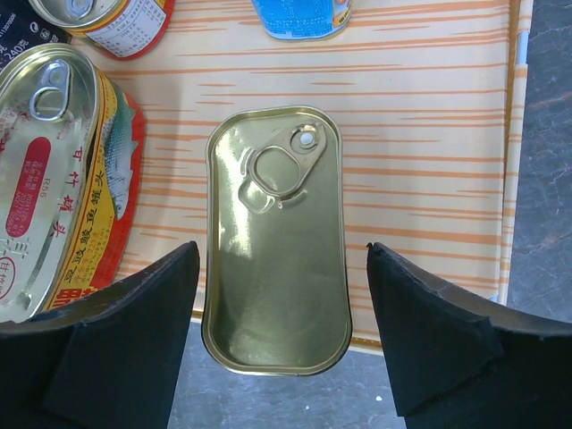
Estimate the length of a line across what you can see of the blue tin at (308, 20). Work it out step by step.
Actual span ~ 4.6 cm
Endpoints: (260, 20), (349, 20)
Span in pixels = 349 - 260 = 89 px
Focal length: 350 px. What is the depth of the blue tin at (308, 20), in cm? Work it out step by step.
Distance = focal length * actual span / span in pixels = 350 * 4.6 / 89 = 18.1 cm
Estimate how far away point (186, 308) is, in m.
0.130
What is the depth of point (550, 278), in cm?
42.3
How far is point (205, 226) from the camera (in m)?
0.190
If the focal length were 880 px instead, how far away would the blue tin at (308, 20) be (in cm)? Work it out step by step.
Distance = focal length * actual span / span in pixels = 880 * 4.6 / 89 = 45.5 cm
